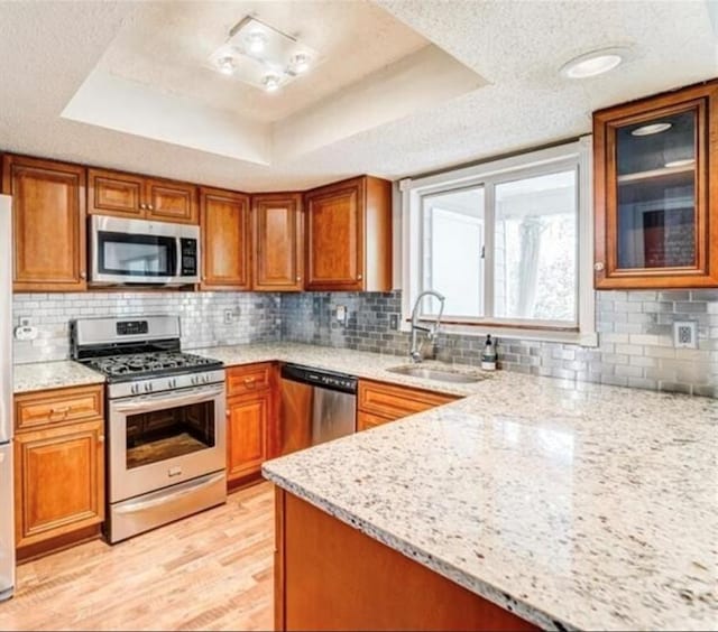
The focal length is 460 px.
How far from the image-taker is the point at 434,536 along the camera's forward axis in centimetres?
85

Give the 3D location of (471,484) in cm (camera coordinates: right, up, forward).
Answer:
(27, -40, 108)

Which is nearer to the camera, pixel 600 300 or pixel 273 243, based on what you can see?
pixel 600 300

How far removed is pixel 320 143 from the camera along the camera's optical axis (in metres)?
2.43

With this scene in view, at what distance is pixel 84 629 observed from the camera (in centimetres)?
178

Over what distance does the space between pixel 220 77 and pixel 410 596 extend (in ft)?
7.30

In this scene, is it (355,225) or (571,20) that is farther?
(355,225)

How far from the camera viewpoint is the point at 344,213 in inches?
127

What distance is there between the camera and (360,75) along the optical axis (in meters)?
2.13

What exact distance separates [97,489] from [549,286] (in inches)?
106

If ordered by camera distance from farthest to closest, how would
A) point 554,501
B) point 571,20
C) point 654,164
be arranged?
point 654,164 → point 571,20 → point 554,501

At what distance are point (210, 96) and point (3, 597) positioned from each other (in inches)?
98.5

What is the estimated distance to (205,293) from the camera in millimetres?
3584

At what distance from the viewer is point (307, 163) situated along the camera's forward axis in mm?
2727

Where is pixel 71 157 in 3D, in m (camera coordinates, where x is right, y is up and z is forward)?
(-1.62, 0.89, 2.56)

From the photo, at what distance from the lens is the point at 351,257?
3168 mm

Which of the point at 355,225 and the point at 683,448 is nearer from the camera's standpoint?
the point at 683,448

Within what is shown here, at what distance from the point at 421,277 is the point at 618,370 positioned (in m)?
1.38

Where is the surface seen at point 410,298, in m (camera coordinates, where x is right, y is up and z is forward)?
(0.36, 0.12, 3.18)

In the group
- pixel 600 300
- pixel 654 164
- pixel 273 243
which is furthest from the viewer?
pixel 273 243

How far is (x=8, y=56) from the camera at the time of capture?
1511mm

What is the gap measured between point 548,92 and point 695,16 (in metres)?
0.53

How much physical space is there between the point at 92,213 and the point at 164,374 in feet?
3.55
